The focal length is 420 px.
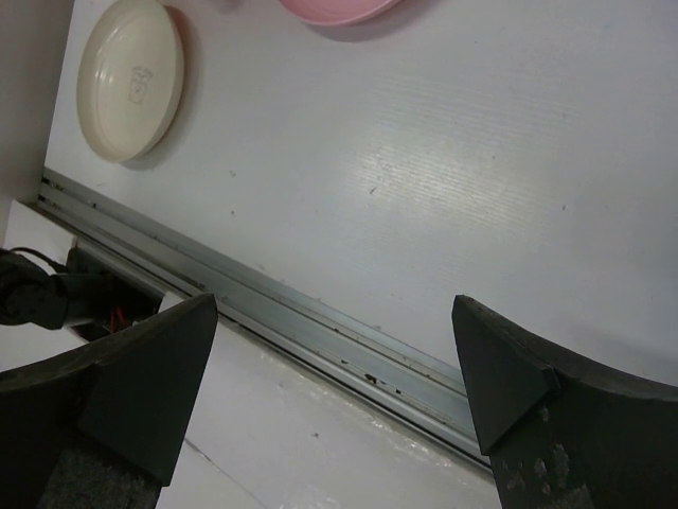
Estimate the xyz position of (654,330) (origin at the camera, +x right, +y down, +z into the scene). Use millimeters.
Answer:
(188, 48, 252)

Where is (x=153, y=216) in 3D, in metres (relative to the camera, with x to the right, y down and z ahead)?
(-0.234, -0.041, 0.495)

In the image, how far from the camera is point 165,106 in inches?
18.93

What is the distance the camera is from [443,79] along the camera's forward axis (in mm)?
320

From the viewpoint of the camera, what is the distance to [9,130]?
0.62 metres

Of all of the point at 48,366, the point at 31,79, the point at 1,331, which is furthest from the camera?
the point at 1,331

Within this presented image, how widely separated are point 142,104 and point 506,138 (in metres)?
0.43

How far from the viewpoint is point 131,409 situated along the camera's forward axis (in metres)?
0.09

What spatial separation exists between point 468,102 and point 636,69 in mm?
104

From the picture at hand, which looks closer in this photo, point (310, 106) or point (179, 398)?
point (179, 398)

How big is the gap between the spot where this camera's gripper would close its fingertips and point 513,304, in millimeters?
190

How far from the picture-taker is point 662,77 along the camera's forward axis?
25.2 cm

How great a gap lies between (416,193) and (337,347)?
0.503 feet

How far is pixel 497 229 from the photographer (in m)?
0.30

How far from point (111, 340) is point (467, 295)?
256 mm

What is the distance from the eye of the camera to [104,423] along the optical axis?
3.26 inches

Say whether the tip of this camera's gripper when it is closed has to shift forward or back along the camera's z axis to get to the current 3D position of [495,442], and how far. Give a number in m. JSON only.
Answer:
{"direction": "back", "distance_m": 0.043}

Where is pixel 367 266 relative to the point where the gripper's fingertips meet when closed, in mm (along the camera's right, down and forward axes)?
(21, -6, 202)

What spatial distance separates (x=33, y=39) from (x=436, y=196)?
0.67m

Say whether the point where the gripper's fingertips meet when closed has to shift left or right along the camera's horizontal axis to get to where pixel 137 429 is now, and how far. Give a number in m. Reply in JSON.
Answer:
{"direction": "left", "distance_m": 0.043}

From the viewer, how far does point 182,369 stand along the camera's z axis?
0.396 ft

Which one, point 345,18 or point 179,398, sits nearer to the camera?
point 179,398

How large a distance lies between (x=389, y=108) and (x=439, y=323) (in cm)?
17.8

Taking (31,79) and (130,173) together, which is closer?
(130,173)

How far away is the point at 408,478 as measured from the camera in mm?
325

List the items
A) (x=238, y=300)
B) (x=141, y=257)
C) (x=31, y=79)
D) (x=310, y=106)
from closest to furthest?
(x=310, y=106) → (x=238, y=300) → (x=141, y=257) → (x=31, y=79)

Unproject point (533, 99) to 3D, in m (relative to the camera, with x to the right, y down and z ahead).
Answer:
(0.129, -0.106, 0.288)
